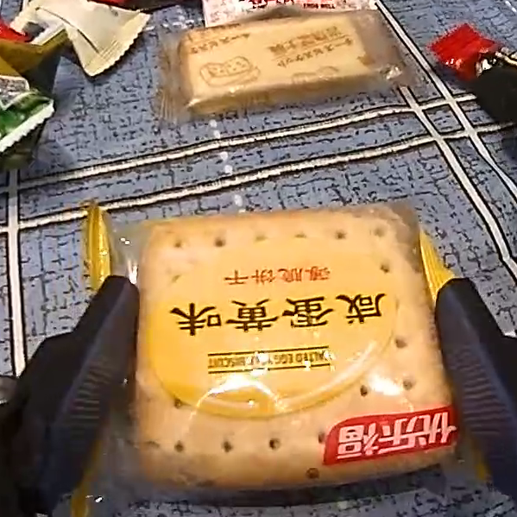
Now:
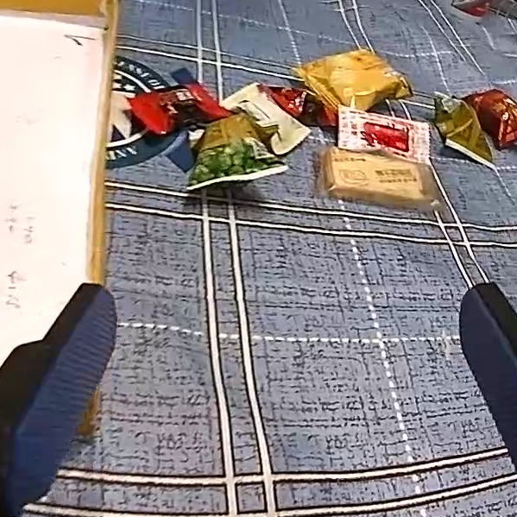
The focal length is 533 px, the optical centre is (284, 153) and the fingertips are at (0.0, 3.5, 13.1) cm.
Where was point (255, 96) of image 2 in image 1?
out of view
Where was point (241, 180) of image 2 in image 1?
out of view
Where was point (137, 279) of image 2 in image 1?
out of view
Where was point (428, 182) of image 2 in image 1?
[374, 40]
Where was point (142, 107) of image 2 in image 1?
out of view
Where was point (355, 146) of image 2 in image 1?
[230, 16]
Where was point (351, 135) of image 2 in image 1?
[223, 1]
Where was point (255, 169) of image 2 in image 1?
[8, 128]
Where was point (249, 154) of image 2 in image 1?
out of view
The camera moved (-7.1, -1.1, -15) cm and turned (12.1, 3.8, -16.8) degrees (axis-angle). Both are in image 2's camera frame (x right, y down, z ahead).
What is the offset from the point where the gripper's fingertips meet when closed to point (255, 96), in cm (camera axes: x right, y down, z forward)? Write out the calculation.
Same point in image 1: out of view, so can't triangulate
Depth by eye ~ 35.0 cm
Right of the camera = (x - centre x) * depth / focal length = (255 - 284) * 35.0 / 533 = -1.9 cm
Down from the camera = (y - centre y) * depth / focal length = (96 - 153) * 35.0 / 533 = -3.7 cm
From the fingertips = (right, down, depth) - fingertips = (-1.9, -3.7, 35.0) - (0.0, 3.5, 13.1) = (-1.9, -7.2, 21.9) cm
Between the fingers? no
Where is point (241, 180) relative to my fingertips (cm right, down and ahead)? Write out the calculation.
Same point in image 1: out of view, so can't triangulate
Depth by eye ~ 30.5 cm
Right of the camera = (x - centre x) * depth / focal length = (241 - 284) * 30.5 / 533 = -2.5 cm
Down from the camera = (y - centre y) * depth / focal length = (180 - 153) * 30.5 / 533 = 1.5 cm
From the fingertips = (right, down, depth) - fingertips = (-2.5, 1.5, 30.5) - (0.0, 3.5, 13.1) = (-2.5, -2.0, 17.4) cm
Between the fingers? no
